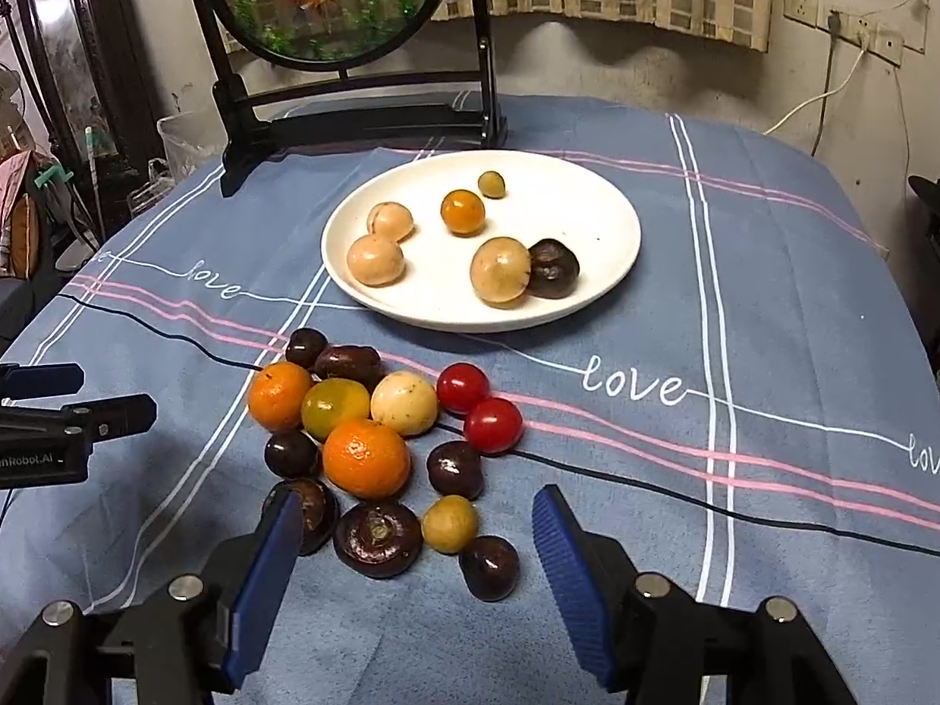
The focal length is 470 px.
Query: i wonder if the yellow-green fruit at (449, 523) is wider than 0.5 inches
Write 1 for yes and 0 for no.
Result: 1
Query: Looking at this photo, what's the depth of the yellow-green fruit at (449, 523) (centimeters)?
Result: approximately 21.5 centimeters
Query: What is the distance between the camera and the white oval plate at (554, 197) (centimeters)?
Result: approximately 39.7 centimeters
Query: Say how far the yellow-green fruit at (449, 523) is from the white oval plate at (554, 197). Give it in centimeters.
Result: approximately 31.7 centimeters
